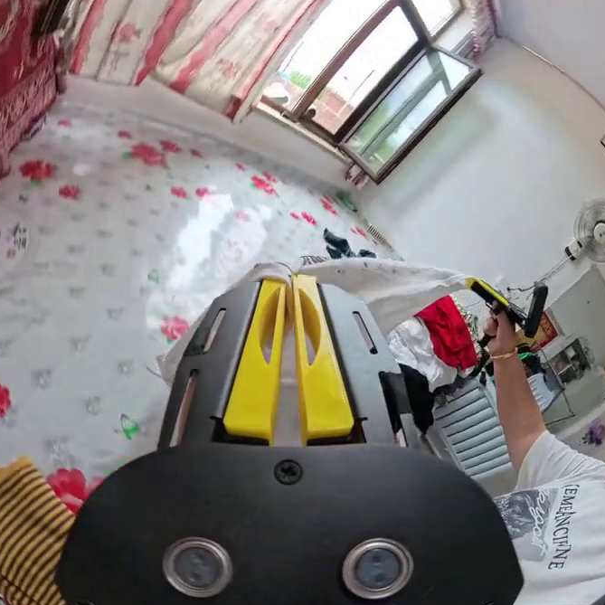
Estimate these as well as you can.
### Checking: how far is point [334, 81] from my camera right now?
approximately 146.0 cm

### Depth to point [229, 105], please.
approximately 107.6 cm

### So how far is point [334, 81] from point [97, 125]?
approximately 165.1 cm

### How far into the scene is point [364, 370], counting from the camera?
approximately 7.9 cm

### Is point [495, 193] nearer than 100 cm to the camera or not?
no

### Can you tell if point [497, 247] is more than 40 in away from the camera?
yes

